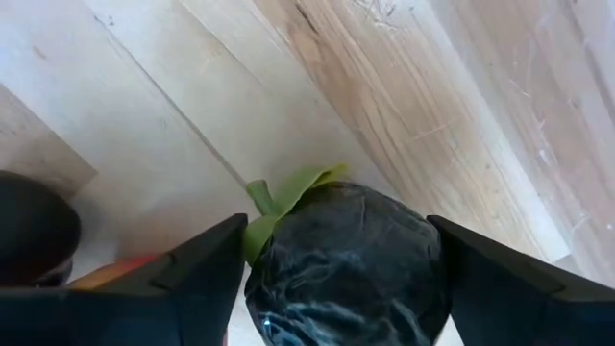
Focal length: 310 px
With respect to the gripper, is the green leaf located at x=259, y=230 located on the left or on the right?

Left

